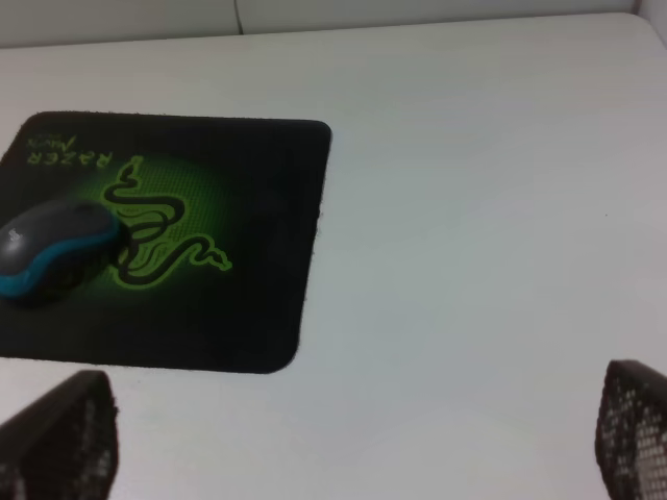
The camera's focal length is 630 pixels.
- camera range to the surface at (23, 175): 495 mm
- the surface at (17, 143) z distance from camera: 522 mm
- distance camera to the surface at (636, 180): 463 mm
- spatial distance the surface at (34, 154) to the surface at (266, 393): 295 mm
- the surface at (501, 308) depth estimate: 396 mm
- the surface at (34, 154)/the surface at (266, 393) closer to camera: the surface at (266, 393)
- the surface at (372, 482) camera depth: 330 mm
